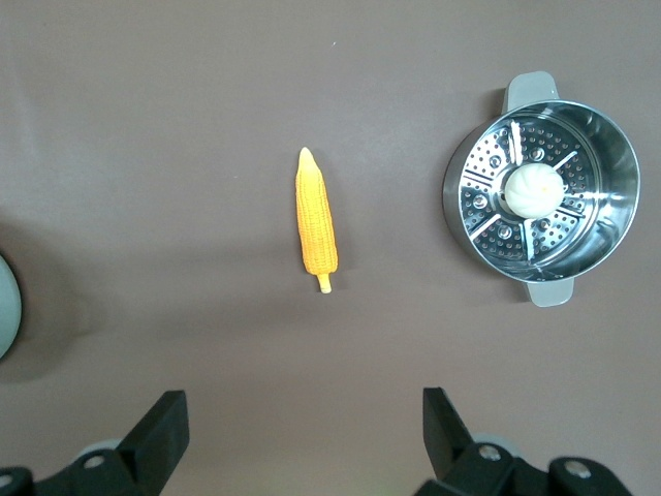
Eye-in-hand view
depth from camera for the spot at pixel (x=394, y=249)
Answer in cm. The spot at pixel (x=394, y=249) sits about 60 cm away.
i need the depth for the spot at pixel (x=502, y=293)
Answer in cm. About 62 cm.
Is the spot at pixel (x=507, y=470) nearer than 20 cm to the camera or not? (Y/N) Y
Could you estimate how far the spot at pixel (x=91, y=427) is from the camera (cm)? Its depth is about 65 cm.
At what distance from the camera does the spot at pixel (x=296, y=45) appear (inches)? That's 22 in.
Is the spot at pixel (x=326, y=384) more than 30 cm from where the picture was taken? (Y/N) Y
